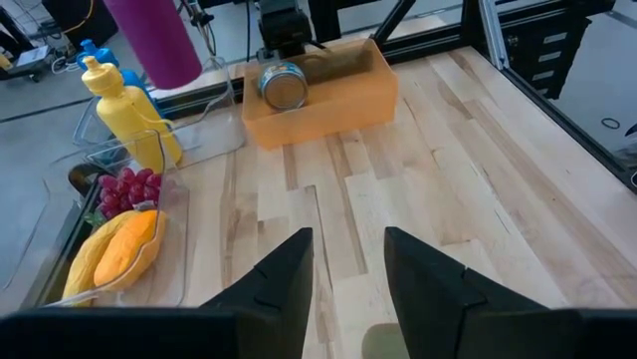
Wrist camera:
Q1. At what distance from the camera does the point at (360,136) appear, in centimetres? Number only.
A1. 53.0

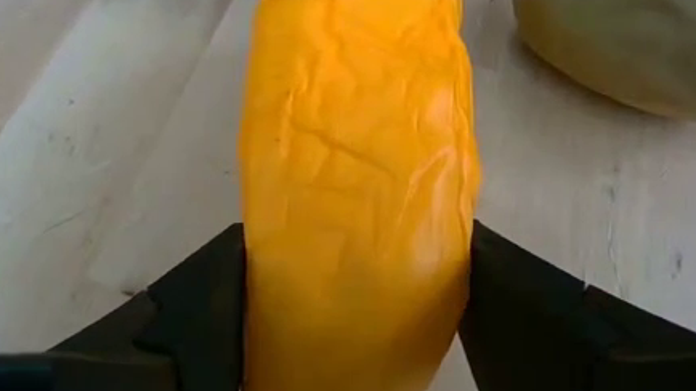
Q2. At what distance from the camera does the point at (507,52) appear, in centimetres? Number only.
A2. 15.9

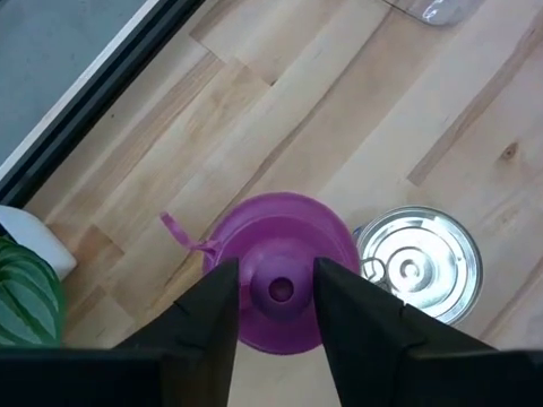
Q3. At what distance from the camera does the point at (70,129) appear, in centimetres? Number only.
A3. 29.3

